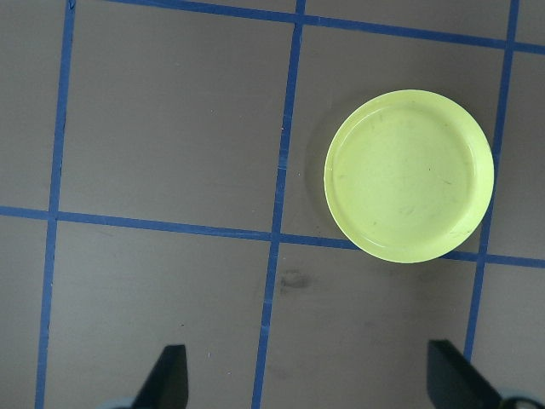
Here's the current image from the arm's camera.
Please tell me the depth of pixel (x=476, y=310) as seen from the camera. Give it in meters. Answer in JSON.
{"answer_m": 0.452}
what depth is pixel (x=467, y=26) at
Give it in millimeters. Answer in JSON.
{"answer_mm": 427}
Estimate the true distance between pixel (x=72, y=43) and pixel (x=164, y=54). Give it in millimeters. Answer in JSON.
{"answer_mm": 97}
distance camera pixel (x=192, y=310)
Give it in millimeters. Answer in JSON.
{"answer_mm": 440}
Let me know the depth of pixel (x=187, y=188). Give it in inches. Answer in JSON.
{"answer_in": 16.9}
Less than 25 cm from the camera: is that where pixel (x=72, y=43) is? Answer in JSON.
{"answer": false}
